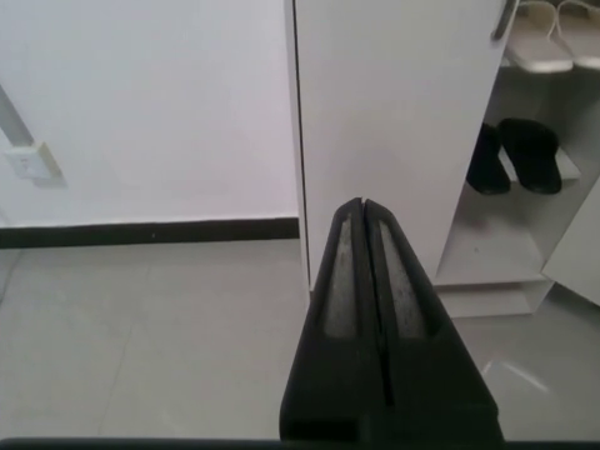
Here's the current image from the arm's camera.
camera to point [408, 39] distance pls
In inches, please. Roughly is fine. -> Roughly 17 inches.
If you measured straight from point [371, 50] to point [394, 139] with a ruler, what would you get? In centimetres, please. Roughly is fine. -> Roughly 12 centimetres.
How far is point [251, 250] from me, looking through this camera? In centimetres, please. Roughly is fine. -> Roughly 101 centimetres.
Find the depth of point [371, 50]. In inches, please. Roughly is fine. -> Roughly 18 inches.
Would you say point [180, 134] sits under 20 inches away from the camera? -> Nope.
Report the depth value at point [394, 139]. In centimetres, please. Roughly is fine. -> Roughly 53 centimetres.
